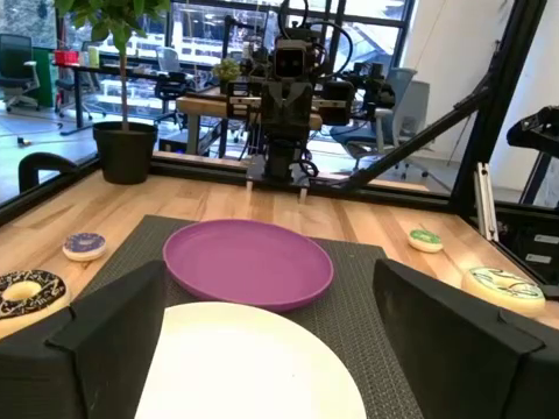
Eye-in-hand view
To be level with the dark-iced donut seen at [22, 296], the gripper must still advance 18.7 cm.
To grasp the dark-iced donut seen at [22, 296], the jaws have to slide left.
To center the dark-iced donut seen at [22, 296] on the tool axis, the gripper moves 20.1 cm to the left and 12.5 cm down.
